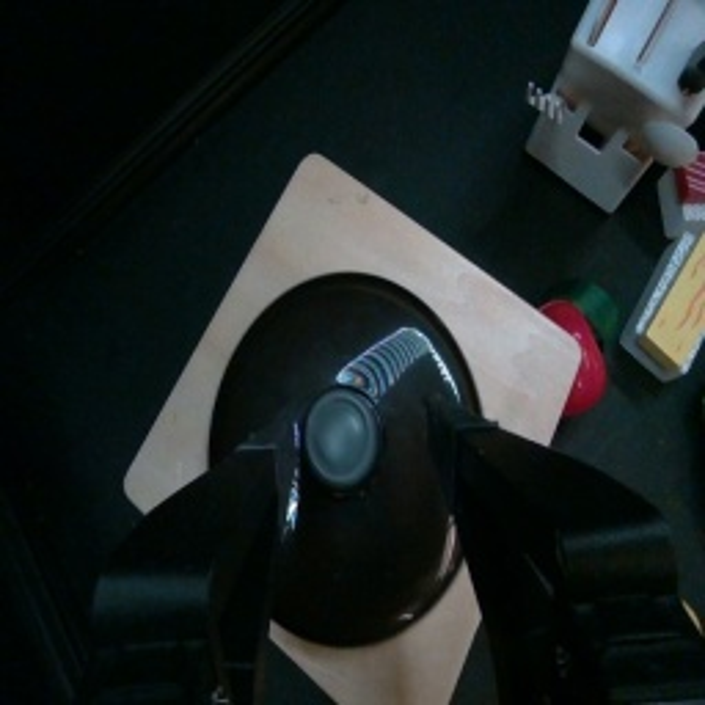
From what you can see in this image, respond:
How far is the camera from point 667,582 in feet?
0.237

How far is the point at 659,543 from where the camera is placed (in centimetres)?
7.2

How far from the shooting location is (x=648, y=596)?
0.236 ft

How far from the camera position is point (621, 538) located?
0.072m

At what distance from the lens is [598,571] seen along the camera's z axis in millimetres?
71

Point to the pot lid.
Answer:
(345, 483)

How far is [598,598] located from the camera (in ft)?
0.235
